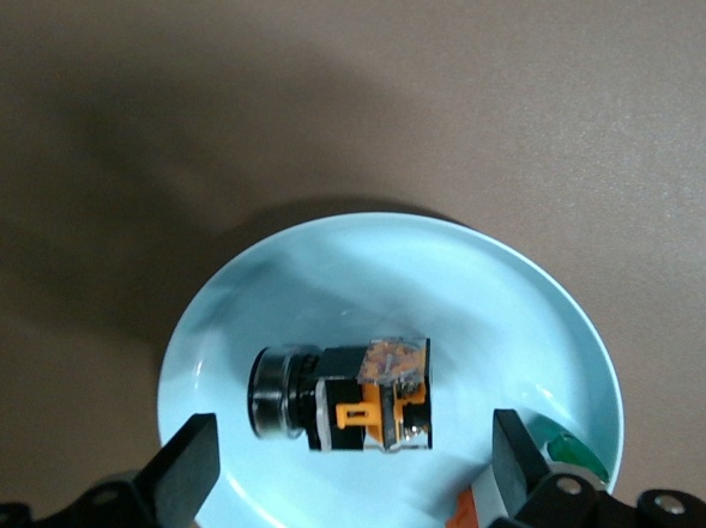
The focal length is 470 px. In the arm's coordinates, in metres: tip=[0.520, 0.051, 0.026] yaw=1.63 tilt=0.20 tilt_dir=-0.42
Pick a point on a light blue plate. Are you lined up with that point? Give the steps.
Light blue plate: at (350, 279)
Spot straight below the gripper: (358, 420)
Offset right in the image ≈ -0.008 m
Offset up in the image ≈ 0.042 m
Image right, in the arm's axes = (cos(yaw), sin(yaw)) = (cos(1.63), sin(1.63)) = (-0.059, 0.998)
Image up, in the arm's axes = (-sin(yaw), cos(yaw)) = (-0.998, -0.059)
Move = offset right × image right + offset up × image up = -0.008 × (-0.059, 0.998) + 0.042 × (-0.998, -0.059) = (-0.041, -0.010) m
Goal = tip + move = (0.520, 0.051) + (-0.041, -0.010) = (0.479, 0.041) m
Length of the move = √((-0.041)² + (-0.010)²) = 0.042 m
Lined up (within 0.02 m)? 0.042 ≥ 0.02, so no
